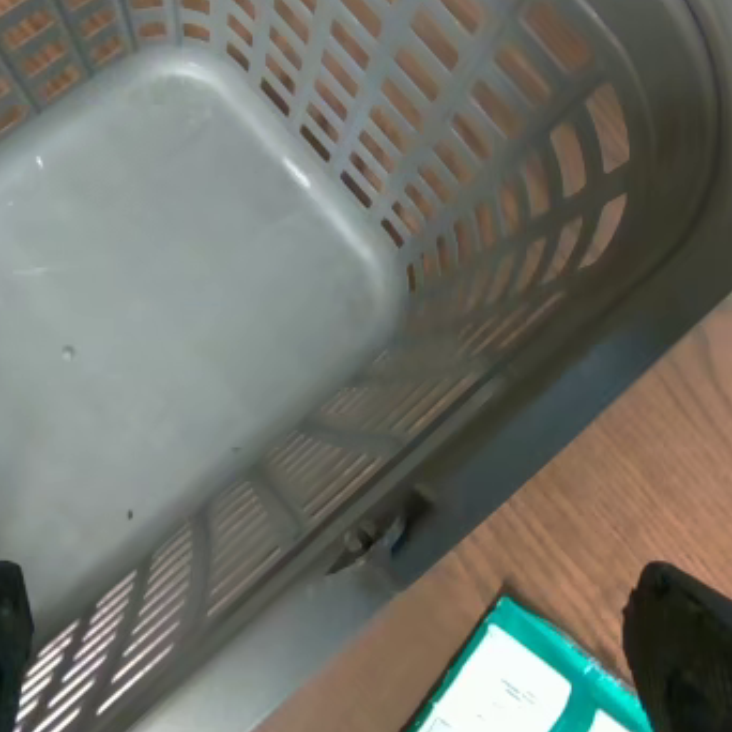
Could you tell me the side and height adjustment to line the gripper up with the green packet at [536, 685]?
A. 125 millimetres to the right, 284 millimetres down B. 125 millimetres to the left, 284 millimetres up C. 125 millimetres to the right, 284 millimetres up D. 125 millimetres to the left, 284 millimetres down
A.
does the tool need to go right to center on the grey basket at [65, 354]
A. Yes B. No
B.
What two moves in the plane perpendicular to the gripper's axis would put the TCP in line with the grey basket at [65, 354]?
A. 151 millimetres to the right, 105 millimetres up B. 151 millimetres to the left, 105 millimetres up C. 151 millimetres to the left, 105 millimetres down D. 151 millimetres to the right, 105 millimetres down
C.
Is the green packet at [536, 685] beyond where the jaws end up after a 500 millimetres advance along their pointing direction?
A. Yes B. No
B.
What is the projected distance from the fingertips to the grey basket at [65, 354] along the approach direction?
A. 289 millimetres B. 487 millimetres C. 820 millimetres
A.
